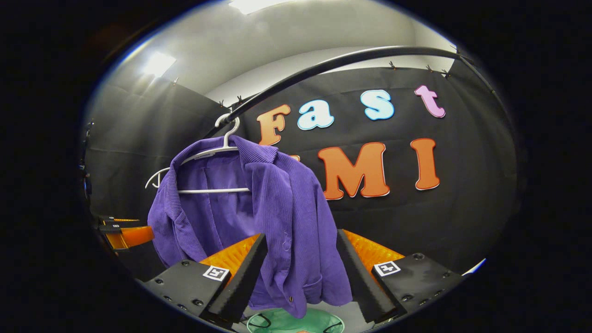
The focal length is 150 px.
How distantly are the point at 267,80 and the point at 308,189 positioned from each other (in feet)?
8.95

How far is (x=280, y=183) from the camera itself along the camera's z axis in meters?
0.25

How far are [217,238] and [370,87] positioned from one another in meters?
1.15

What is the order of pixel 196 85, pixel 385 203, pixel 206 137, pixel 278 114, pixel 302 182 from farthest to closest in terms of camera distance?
pixel 196 85, pixel 278 114, pixel 385 203, pixel 206 137, pixel 302 182

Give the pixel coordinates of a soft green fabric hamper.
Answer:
(296, 322)

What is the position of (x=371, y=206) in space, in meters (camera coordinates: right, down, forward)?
(0.384, 0.226, 0.659)

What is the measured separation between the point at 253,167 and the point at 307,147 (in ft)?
2.05

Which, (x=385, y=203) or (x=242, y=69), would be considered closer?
(x=385, y=203)

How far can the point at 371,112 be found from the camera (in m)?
0.73

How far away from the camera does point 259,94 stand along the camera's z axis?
0.759 feet

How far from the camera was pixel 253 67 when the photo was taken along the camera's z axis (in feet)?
7.83

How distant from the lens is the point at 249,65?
228.0 cm

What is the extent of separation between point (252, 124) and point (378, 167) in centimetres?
95.8

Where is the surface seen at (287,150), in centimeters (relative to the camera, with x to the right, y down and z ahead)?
(-5.3, -11.5, 90.9)

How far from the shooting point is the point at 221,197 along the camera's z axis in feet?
0.96

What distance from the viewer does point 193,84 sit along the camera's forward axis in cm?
215.7

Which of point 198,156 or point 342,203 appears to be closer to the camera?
point 198,156

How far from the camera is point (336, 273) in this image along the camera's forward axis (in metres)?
0.24
